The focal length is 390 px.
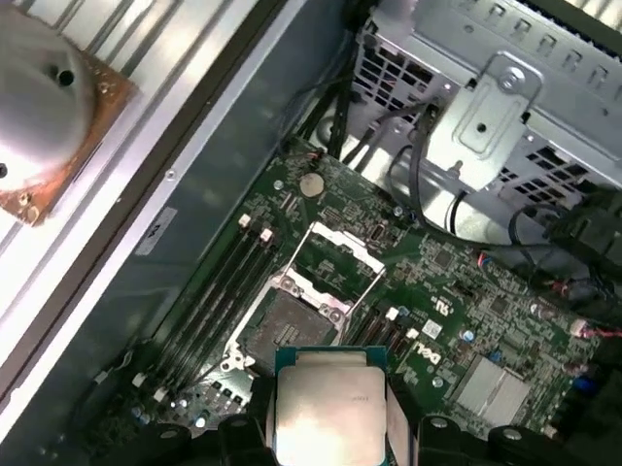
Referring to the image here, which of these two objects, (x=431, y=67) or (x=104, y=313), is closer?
(x=104, y=313)

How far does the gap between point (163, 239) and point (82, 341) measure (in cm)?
6.9

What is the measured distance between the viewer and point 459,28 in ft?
0.804

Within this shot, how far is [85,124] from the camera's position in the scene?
1.078 ft

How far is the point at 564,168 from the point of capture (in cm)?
25.7

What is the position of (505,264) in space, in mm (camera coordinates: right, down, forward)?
(166, 23, 324)

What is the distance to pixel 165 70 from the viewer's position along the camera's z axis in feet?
1.133

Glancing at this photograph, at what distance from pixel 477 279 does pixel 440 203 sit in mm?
71

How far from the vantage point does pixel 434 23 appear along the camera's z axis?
0.246 meters

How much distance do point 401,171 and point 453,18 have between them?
0.122 m

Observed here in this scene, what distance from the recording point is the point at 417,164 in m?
0.252

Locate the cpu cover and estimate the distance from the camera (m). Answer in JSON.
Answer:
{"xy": [339, 258], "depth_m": 0.315}

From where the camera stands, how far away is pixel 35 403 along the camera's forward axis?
19.1cm

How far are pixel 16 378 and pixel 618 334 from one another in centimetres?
38.8

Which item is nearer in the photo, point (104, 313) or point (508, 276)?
point (104, 313)

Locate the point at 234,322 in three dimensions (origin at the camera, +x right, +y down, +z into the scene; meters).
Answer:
(-0.060, 0.069, 0.311)

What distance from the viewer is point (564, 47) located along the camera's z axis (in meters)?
0.242

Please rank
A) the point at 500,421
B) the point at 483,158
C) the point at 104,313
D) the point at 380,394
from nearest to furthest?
the point at 380,394 < the point at 104,313 < the point at 483,158 < the point at 500,421
